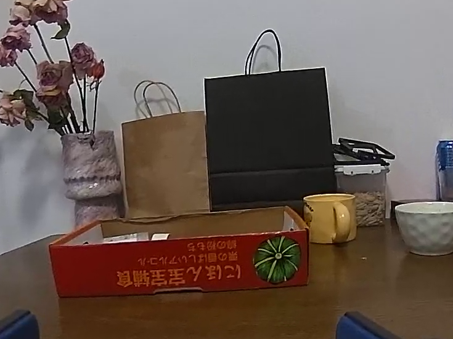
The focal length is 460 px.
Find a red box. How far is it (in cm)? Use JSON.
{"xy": [230, 250], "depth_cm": 54.4}
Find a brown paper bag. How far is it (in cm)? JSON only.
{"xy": [165, 164], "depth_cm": 99.9}
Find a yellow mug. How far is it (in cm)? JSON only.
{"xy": [330, 214], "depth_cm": 75.3}
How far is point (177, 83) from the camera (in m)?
1.035
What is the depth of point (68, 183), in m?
1.001
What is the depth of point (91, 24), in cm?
106.5
